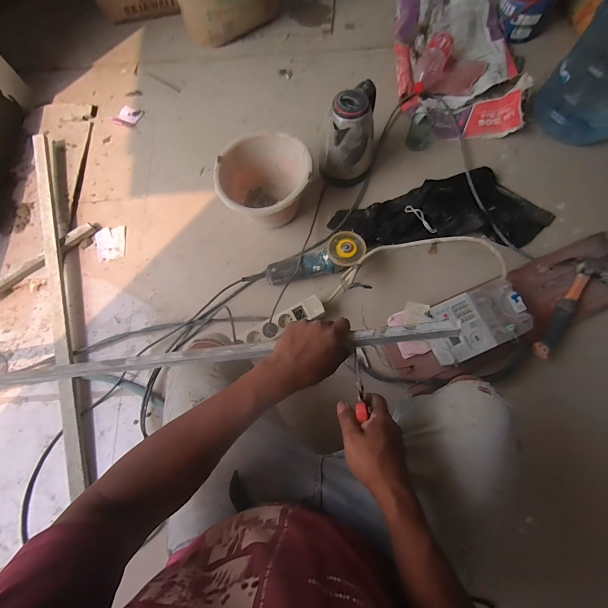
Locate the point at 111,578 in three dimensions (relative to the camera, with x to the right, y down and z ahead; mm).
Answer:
(-170, 242, 267)

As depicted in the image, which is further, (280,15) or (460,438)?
(280,15)

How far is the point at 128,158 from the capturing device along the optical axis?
3.231 feet

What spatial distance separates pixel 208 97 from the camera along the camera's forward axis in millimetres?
1061

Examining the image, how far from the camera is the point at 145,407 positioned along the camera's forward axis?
28.65 inches

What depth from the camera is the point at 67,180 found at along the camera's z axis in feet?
3.142

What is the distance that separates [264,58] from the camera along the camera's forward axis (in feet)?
3.585

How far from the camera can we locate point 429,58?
98.8cm

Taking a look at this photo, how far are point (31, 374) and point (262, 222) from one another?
62.3cm

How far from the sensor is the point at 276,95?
3.429ft

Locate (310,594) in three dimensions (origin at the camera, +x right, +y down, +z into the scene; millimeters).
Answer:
(5, 242, 252)

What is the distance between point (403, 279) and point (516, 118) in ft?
1.977

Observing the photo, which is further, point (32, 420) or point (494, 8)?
point (494, 8)

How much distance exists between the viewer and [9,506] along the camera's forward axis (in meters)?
0.710

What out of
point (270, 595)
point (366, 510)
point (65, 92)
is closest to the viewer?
point (270, 595)

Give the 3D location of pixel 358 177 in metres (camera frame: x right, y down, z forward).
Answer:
(0.163, -0.380, 0.910)

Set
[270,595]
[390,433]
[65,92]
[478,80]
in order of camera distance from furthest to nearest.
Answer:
[65,92] → [478,80] → [390,433] → [270,595]

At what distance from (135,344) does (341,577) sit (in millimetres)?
729

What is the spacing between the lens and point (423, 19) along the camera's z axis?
1004mm

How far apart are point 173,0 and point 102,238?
96.3cm

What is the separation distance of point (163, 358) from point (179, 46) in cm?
123.0

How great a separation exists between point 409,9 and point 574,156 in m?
0.711
